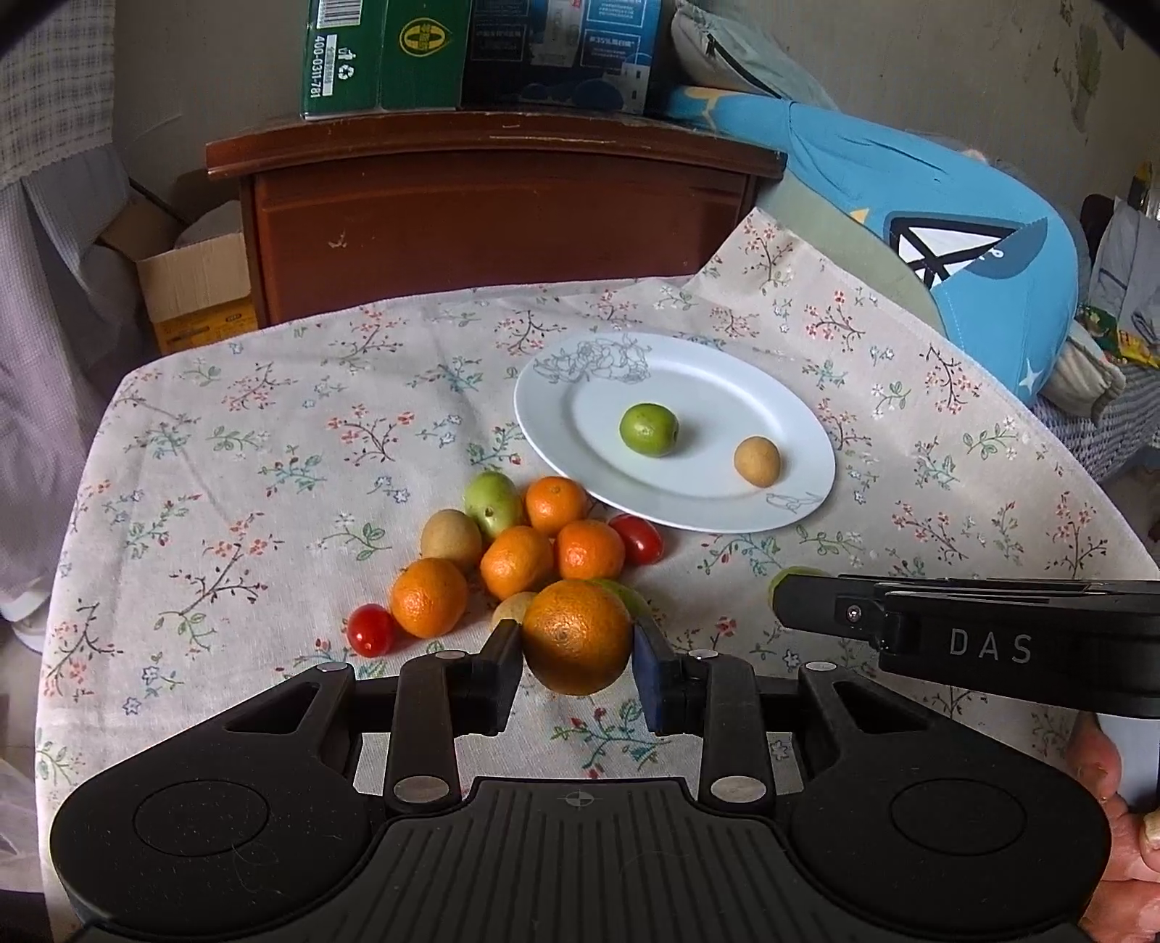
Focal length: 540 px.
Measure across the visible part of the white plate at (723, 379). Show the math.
Physical span ≈ 19.8 cm
Edge pixels: (520, 377), (831, 489)
Apparent span = √((831 − 520)² + (489 − 377)²) = 331 px
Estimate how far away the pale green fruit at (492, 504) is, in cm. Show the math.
Physical span ≈ 2.5 cm
Edge pixels: (473, 518), (516, 487)
Apparent span = √((516 − 473)² + (518 − 487)²) = 53 px
Depth = focal length × physical span / apparent span = 540 × 2.5 / 53 = 25.5 cm
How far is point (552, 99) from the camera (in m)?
0.498
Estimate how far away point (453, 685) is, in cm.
10.2
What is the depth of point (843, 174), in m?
0.357
